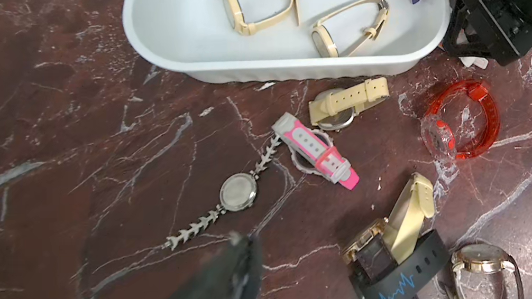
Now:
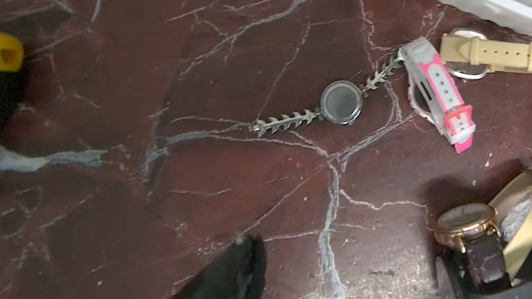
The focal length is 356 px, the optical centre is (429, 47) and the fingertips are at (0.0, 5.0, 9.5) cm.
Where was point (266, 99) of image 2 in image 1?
[173, 218]
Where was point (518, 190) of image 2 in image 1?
[404, 195]
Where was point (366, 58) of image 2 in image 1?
[252, 148]
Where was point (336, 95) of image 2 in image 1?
[231, 189]
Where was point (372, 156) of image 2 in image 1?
[278, 224]
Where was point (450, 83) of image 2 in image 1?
[317, 137]
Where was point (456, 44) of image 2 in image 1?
[317, 106]
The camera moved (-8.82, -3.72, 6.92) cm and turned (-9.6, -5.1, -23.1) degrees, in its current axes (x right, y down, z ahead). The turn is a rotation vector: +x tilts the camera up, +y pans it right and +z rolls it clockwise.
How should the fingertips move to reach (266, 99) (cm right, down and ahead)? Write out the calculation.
Same point in image 1: (173, 218)
Lens distortion: small
Without the rotation = (173, 218) rotated by (9.6, 5.1, 23.1) degrees = (196, 49)
Disparity in x = 196 - 266 = -70 px
Pixels from centre = 196 - 429 = -233 px
Depth = (focal length * move right - pixels from centre * move ahead) / disparity = (356 * (-8.82) - (-233) * 6.92) / (-70) = (-3139.92 - (-1612.36)) / (-70) = -1527.56 / (-70) = 21.8 cm
Right of the camera: about -10.1 cm
Down from the camera: about 3.0 cm
Offset = (right, down, depth) - fingertips = (-10.1, 3.0, 21.8) - (0.0, 5.0, 9.5) = (-10.1, -2.0, 12.3) cm
Would the fingertips close on that exact spot? no
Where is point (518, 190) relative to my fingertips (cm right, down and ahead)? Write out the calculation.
Same point in image 1: (404, 195)
Lens distortion: small
Without the rotation = (404, 195) rotated by (9.6, 5.1, 23.1) degrees = (394, 116)
Disparity in x = 394 - 518 = -124 px
Pixels from centre = 394 - 429 = -35 px
Depth = (focal length * move right - pixels from centre * move ahead) / disparity = (356 * (-8.82) - (-35) * 6.92) / (-124) = (-3139.92 - (-242.2)) / (-124) = -2897.72 / (-124) = 23.4 cm
Right of the camera: about 5.8 cm
Down from the camera: about 8.8 cm
Offset = (right, down, depth) - fingertips = (5.8, 8.8, 23.4) - (0.0, 5.0, 9.5) = (5.8, 3.8, 13.9) cm
Would the fingertips close on that exact spot? no
